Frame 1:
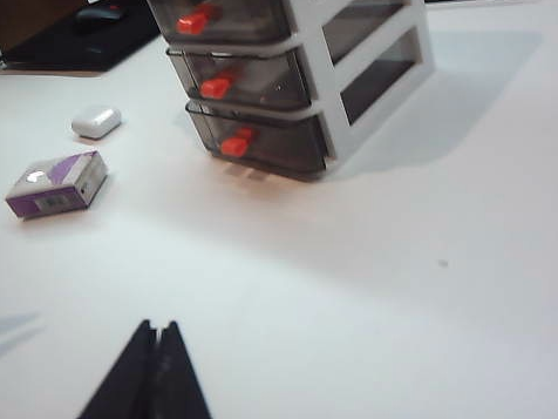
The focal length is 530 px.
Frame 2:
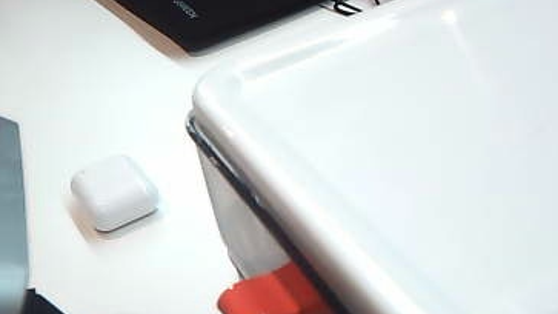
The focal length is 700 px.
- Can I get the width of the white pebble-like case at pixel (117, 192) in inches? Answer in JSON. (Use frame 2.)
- {"answer_in": 1.7}
